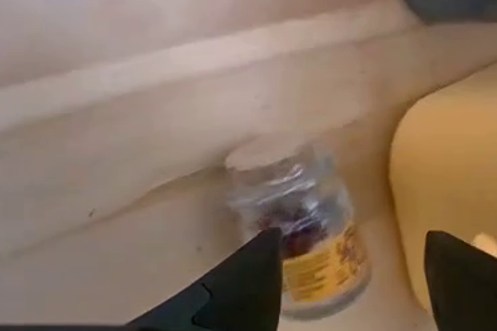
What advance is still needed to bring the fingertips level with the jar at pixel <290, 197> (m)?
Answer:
Estimated 0.032 meters.
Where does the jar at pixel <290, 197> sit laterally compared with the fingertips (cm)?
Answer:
That's 1.5 centimeters to the left.
